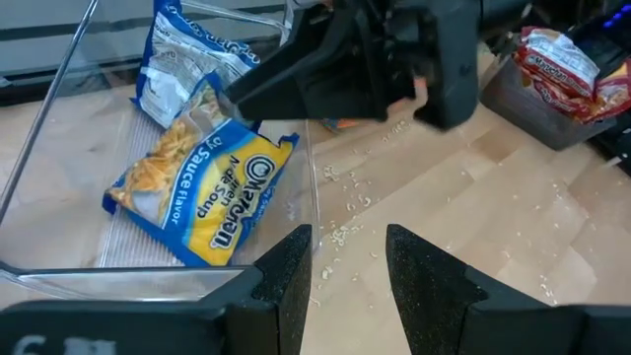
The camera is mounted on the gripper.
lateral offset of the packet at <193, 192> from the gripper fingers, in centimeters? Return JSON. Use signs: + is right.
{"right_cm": -10.6}
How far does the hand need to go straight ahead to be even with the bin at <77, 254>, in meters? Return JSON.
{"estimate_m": 0.100}
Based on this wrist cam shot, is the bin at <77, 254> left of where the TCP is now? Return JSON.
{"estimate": true}
